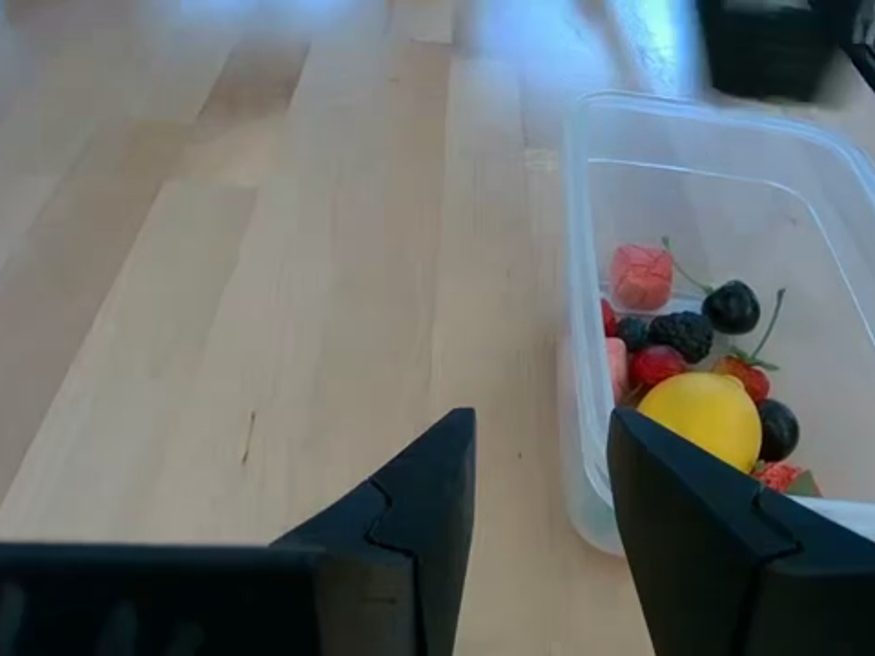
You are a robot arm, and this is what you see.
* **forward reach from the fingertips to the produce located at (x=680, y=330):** 15.8 cm
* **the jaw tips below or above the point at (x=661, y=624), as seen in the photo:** above
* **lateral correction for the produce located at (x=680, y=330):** right
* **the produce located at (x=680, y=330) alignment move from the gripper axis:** 8.3 cm right, 3.6 cm down
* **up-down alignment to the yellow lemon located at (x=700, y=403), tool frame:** 4.8 cm down
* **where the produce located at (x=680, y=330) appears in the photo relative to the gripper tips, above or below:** above
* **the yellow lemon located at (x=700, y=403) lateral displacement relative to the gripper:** 7.6 cm right
